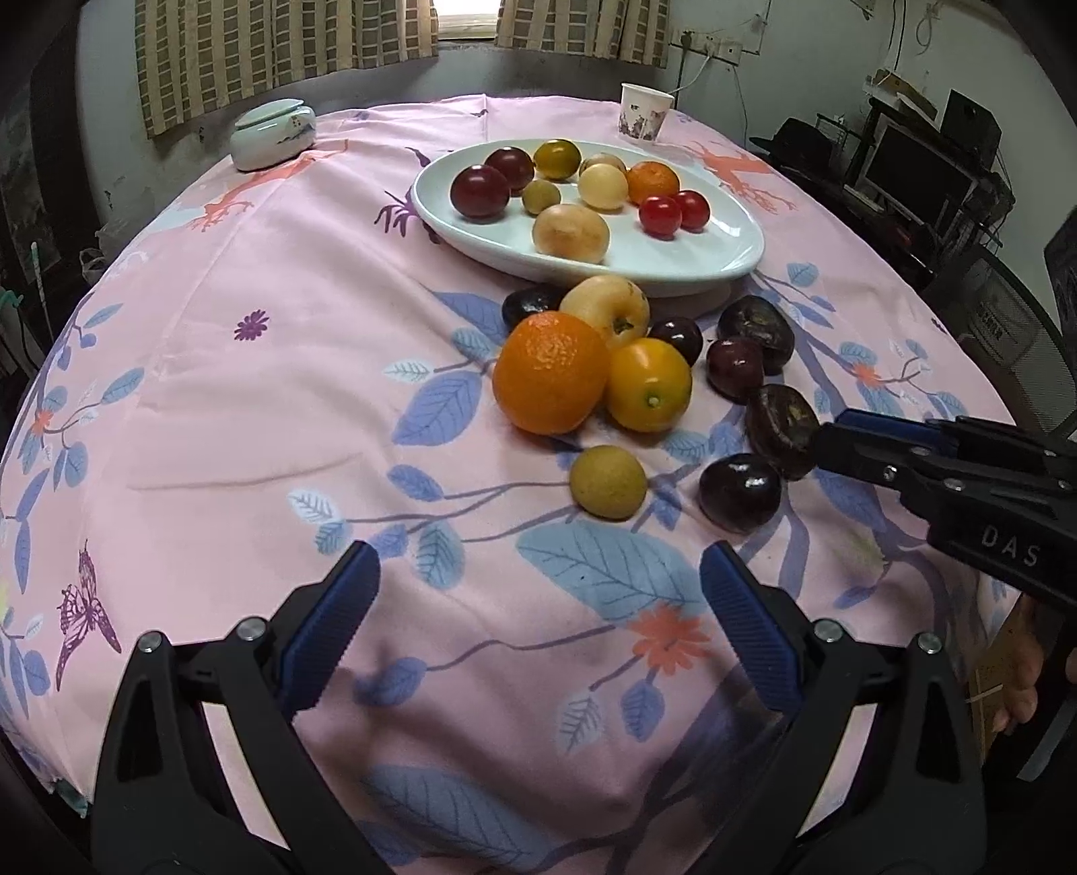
### If the yellow fruit at (607, 481) and the paper cup at (645, 108) were slid sideways until both sat on one line of sight from the camera, which would be hidden behind the other, the yellow fruit at (607, 481) or the paper cup at (645, 108)?
the paper cup

### A list sorted from nearest to farthest from the camera puts the paper cup at (645, 108) before the yellow fruit at (607, 481). Is that order correct or wrong?
wrong

### Which side of centre, left or right, is the only one the dark plum at (738, 487) is present in?
right

